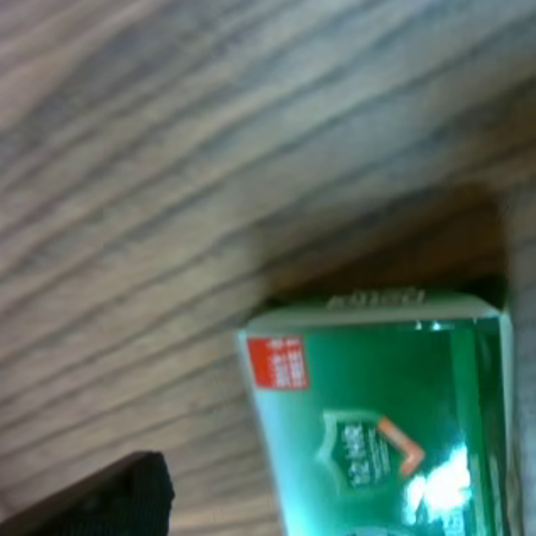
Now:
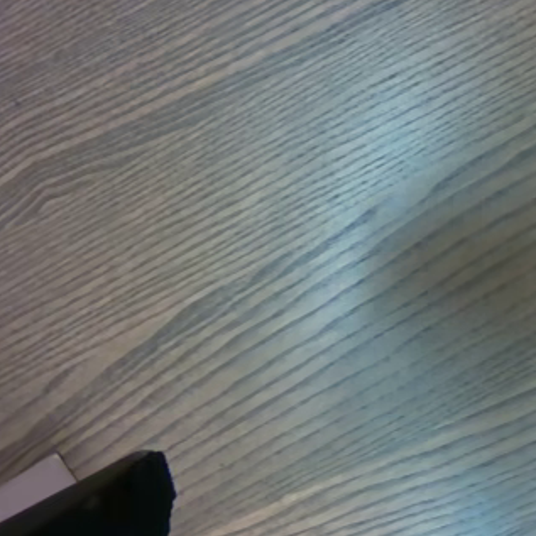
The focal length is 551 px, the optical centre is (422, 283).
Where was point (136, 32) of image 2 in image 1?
out of view
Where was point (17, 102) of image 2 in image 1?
out of view
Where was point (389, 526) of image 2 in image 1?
out of view
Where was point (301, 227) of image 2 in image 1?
out of view
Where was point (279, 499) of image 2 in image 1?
hidden
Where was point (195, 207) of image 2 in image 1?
out of view
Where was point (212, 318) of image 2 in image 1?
[170, 74]
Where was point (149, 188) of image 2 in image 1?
out of view
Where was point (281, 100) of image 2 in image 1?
out of view
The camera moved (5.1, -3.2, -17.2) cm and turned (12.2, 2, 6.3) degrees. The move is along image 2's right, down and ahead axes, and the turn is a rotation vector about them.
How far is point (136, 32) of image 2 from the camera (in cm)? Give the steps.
In image 1: out of view, so can't triangulate
Depth ~ 27.0 cm
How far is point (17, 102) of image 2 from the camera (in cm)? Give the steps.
In image 1: out of view, so can't triangulate
Depth ~ 27.7 cm
